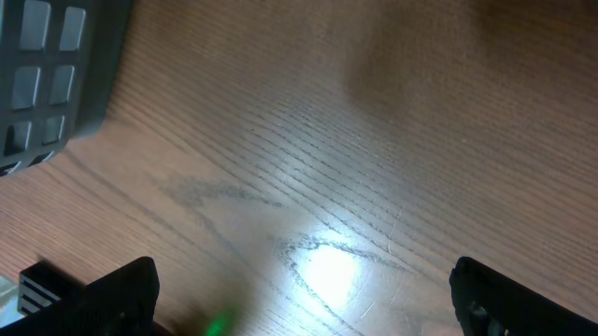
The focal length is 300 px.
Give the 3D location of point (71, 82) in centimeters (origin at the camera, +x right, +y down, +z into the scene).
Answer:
(-15.2, -5.7, 19.8)

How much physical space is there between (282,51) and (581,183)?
199mm

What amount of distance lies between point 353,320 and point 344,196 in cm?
10.9

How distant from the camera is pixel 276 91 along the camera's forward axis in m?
0.211

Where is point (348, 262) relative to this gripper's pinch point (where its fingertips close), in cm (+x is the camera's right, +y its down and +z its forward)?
(3.8, 3.9, 13.8)

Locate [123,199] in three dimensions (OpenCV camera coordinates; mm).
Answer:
(-163, 28, 277)

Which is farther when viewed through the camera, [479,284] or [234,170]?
[234,170]

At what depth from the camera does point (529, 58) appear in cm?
16.6

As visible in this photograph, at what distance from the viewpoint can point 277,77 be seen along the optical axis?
0.207 metres

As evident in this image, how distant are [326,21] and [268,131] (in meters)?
0.082

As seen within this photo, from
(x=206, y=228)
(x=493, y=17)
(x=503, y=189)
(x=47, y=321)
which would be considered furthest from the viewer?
(x=206, y=228)

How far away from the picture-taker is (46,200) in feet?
1.006

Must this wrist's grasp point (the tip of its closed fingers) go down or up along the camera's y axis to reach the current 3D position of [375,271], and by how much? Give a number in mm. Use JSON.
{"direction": "down", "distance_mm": 44}

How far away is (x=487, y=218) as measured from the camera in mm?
197

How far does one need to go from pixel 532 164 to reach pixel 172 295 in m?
0.316

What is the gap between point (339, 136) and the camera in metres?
0.208

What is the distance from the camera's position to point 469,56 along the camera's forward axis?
17.4cm

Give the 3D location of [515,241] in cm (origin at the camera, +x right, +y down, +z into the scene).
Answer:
(14.0, 4.8, 19.6)

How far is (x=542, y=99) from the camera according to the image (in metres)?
0.170

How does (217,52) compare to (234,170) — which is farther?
(234,170)

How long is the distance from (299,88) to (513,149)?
0.138m

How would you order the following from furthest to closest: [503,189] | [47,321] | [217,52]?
1. [217,52]
2. [503,189]
3. [47,321]

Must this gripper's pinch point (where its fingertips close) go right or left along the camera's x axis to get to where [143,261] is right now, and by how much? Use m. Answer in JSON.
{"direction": "left", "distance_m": 0.047}

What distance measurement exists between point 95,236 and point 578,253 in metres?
0.397

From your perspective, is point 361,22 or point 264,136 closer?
point 361,22

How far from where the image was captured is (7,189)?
0.317 m

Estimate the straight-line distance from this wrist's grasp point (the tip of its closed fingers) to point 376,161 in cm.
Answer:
12.8
